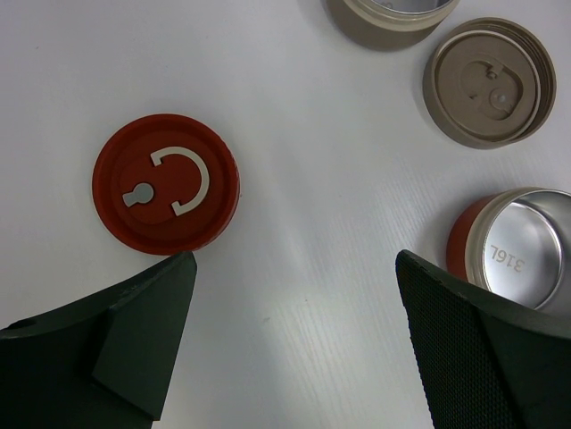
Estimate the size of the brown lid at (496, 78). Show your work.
Real size ≈ 12.1 cm
Edge pixels: (444, 131), (536, 38)
Apparent size = √((536 − 444)² + (131 − 38)²) = 131 px
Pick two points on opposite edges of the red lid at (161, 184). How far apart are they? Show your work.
Real size ≈ 11.3 cm
Edge pixels: (93, 184), (238, 184)
Apparent size = 238 − 93 = 145 px
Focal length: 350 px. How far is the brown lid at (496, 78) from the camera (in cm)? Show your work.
Distance from the camera = focal length × real size / apparent size = 350 × 12.1 / 131 = 32.3 cm
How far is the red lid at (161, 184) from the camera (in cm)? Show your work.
Distance from the camera = focal length × real size / apparent size = 350 × 11.3 / 145 = 27.3 cm
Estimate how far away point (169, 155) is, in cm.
28.1
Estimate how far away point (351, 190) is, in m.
0.305
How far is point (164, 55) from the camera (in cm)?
30.1
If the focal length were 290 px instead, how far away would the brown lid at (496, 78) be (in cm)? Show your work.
Distance from the camera = focal length × real size / apparent size = 290 × 12.1 / 131 = 26.8 cm
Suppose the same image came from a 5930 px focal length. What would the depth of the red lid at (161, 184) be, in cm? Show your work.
Distance from the camera = focal length × real size / apparent size = 5930 × 11.3 / 145 = 462.1 cm
